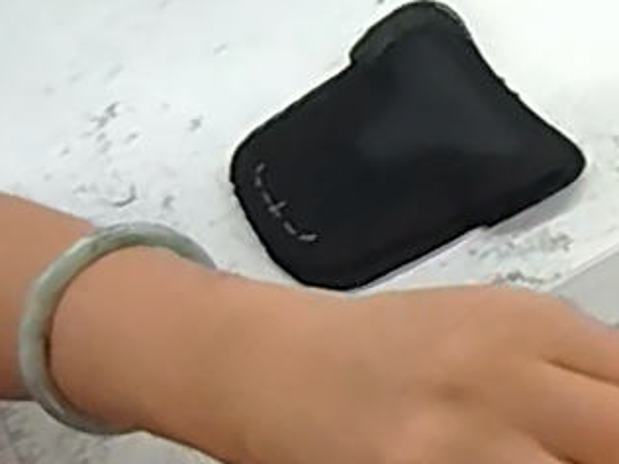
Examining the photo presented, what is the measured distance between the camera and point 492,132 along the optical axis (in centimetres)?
46.2

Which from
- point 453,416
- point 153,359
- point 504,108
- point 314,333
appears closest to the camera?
point 453,416

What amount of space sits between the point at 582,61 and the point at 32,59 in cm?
24.5

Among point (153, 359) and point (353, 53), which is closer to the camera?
point (153, 359)

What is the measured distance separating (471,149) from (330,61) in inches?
3.00

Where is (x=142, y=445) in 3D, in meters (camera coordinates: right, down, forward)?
(-0.061, 0.079, 0.418)

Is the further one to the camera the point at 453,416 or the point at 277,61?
the point at 277,61

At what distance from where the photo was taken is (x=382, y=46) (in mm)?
489

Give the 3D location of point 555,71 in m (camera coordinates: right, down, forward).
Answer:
(0.111, -0.072, 0.500)

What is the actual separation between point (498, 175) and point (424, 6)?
0.089 meters

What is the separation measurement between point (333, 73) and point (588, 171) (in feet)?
0.385

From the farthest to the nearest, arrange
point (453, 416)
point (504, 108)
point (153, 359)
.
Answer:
point (504, 108)
point (153, 359)
point (453, 416)

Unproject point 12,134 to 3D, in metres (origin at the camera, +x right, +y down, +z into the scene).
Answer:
(-0.124, -0.041, 0.479)

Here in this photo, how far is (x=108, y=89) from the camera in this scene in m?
0.491

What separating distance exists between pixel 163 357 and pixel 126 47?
0.830 ft

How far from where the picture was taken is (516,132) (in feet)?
1.508

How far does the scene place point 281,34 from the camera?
499 mm

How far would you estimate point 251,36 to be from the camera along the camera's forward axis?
1.646 feet

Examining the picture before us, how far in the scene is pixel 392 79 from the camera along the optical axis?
18.97 inches

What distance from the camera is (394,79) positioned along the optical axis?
0.481m

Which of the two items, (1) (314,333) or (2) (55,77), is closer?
(1) (314,333)

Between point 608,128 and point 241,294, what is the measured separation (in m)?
0.260

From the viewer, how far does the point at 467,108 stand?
469 millimetres
